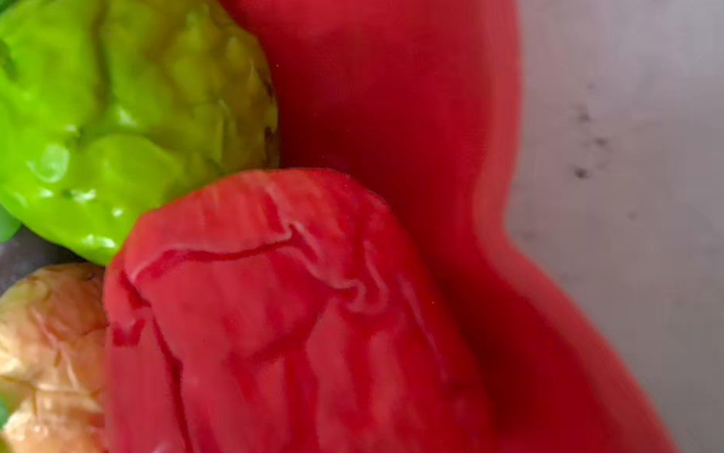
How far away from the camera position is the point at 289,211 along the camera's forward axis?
0.091 m

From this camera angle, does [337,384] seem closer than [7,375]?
Yes

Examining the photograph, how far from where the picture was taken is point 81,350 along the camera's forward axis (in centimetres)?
11.7

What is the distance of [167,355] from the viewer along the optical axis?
0.261ft

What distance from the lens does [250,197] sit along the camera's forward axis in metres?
0.091

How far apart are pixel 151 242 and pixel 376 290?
3.9cm

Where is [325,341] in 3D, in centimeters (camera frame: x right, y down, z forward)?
(-0.6, 1.7, 8.4)

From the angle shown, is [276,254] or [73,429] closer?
[276,254]

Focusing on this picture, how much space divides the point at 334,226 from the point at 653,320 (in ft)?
0.191

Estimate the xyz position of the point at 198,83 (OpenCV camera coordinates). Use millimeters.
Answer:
(-35, -28, 106)

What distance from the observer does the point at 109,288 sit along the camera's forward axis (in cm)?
8.7

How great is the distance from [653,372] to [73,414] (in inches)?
4.74

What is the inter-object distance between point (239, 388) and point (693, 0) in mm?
92

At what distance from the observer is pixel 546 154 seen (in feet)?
0.363

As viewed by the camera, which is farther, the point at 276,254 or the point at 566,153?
the point at 566,153

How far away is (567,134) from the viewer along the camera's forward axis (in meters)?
0.109

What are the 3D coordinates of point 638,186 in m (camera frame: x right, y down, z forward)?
(0.046, -0.007, 0.104)

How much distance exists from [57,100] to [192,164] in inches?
1.15

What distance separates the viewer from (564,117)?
108 mm

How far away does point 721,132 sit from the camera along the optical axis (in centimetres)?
9.8

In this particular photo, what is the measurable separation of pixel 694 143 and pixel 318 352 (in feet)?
0.227
